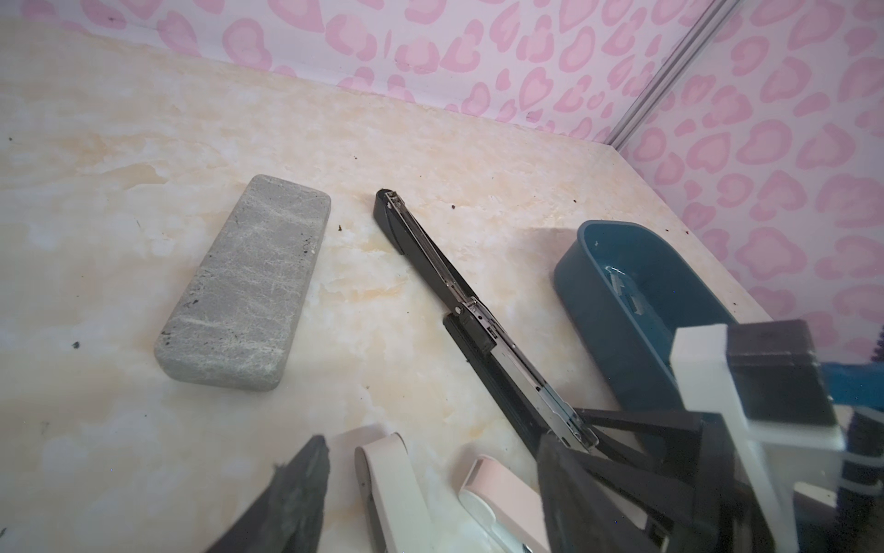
For someone facing the lens head-on, which arm, left or right, could reach the dark teal tray at pixel [631, 291] without crossing their body?
Answer:
Left
If you counted objects on each side of the photo's vertical midline, which side's count, right or left, would include the dark teal tray at pixel [631, 291]?
Answer:
Right
